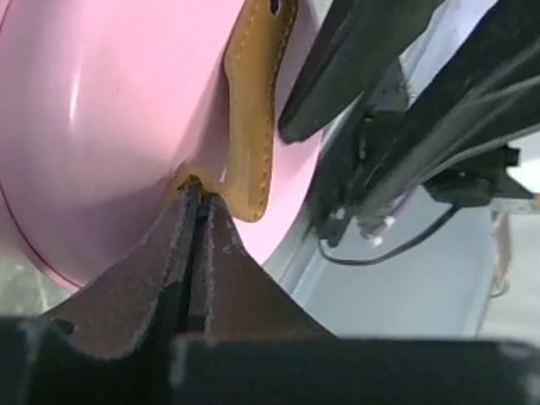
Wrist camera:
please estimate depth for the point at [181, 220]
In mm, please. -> 124
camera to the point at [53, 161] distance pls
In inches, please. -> 5
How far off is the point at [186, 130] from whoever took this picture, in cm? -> 15
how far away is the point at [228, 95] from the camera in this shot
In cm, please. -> 16
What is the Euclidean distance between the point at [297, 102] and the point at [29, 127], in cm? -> 7
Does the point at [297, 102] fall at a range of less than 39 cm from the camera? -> Yep.
